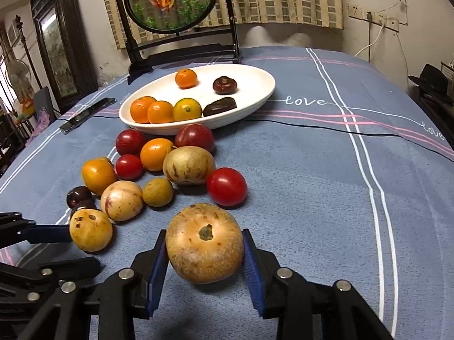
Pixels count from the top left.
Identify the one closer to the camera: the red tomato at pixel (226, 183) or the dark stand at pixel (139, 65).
The red tomato.
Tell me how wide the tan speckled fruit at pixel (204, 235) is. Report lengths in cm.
4.0 centimetres wide.
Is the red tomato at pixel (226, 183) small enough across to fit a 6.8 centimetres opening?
Yes
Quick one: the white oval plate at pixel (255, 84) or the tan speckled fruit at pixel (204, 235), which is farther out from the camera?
The more distant is the white oval plate.
